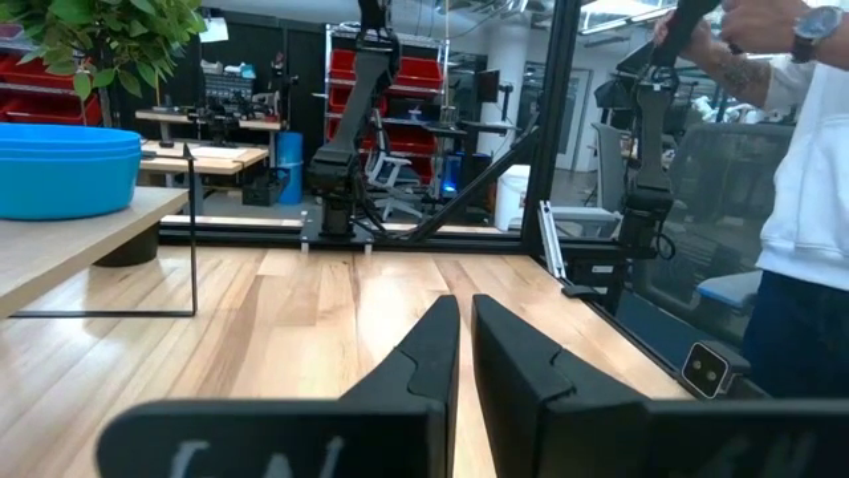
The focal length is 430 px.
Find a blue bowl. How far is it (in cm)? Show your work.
Location: (55, 190)
Opposite edges: (69, 161), (71, 219)
Apparent size = sqrt((71 - 69)**2 + (219 - 161)**2) = 58 px
True size ~ 4.4 cm
Distance from the camera = focal length * true size / apparent size = 430 * 4.4 / 58 = 32.6 cm
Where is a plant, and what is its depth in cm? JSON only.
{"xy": [128, 33], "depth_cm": 49.6}
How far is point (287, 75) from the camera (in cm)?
459.8
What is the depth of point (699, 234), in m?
1.415
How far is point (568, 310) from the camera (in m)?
0.615
